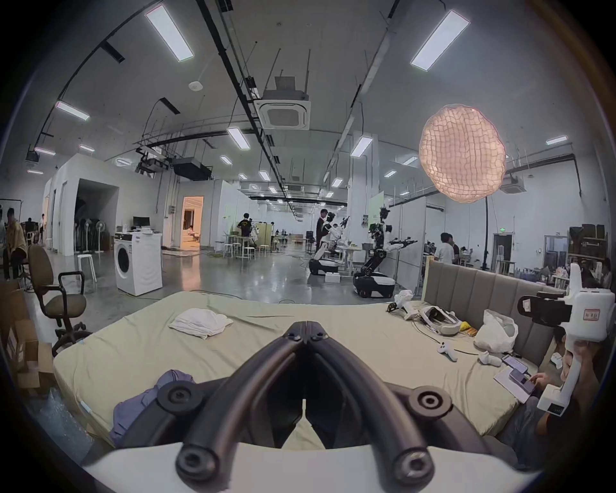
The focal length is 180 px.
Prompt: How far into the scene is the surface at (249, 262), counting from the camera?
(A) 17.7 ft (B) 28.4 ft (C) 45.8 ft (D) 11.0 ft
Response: (A) 17.7 ft

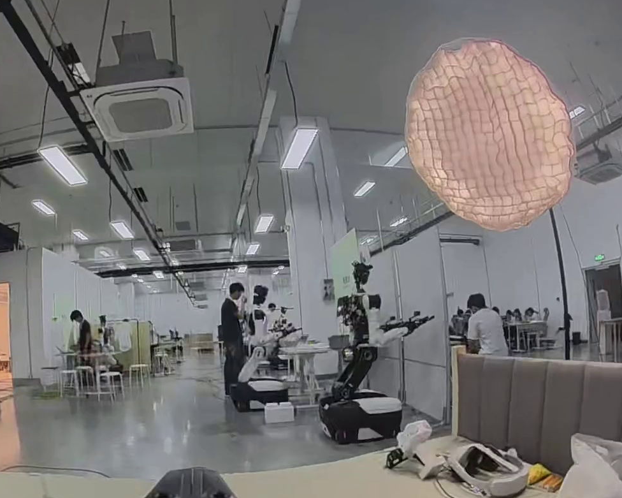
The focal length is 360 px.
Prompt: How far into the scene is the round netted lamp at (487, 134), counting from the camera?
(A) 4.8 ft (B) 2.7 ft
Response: (A) 4.8 ft

